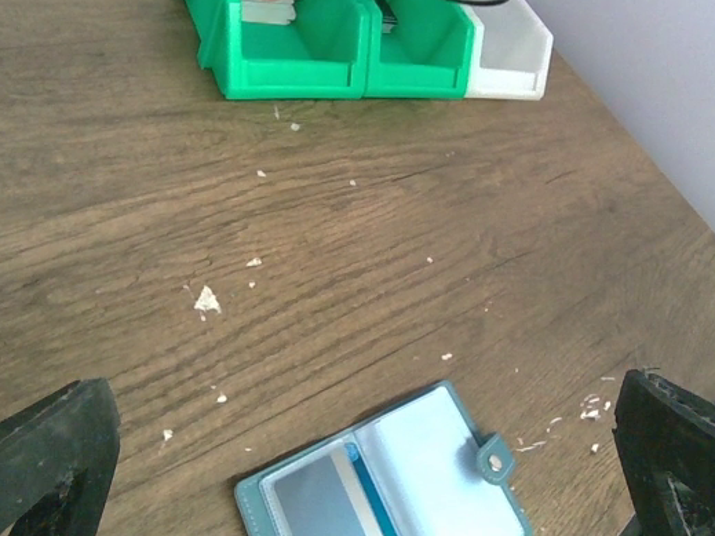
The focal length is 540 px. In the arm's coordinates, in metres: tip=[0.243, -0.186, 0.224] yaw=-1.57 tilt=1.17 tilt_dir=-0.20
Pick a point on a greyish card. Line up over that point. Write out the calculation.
Greyish card: pixel (310, 504)
Spot straight below the gripper: below the image
Gap right in the image ≈ 0.064 m
Gap up in the image ≈ 0.025 m
Image right, in the arm's axes = (cos(yaw), sin(yaw)) = (cos(-1.57), sin(-1.57)) = (0.001, -1.000)
Image up, in the arm's axes = (-sin(yaw), cos(yaw)) = (1.000, 0.001)
Move = gap right × image right + gap up × image up = 0.064 × (0.001, -1.000) + 0.025 × (1.000, 0.001) = (0.025, -0.064) m
Goal = tip + move = (0.243, -0.186) + (0.025, -0.064) = (0.268, -0.250) m
Distance to move = √(0.025² + (-0.064)²) = 0.069 m
Lined up before the move (within 0.02 m)? 0.069 ≥ 0.02, so no
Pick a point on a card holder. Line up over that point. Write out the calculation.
Card holder: pixel (386, 477)
Spot straight below the gripper: below the image
Gap right in the image ≈ 0.109 m
Gap up in the image ≈ 0.043 m
Image right, in the arm's axes = (cos(yaw), sin(yaw)) = (cos(-1.57), sin(-1.57)) = (0.001, -1.000)
Image up, in the arm's axes = (-sin(yaw), cos(yaw)) = (1.000, 0.001)
Move = gap right × image right + gap up × image up = 0.109 × (0.001, -1.000) + 0.043 × (1.000, 0.001) = (0.043, -0.109) m
Goal = tip + move = (0.243, -0.186) + (0.043, -0.109) = (0.286, -0.295) m
Distance to move = √(0.043² + (-0.109)²) = 0.117 m
Lined up before the move (within 0.02 m)? 0.117 ≥ 0.02, so no
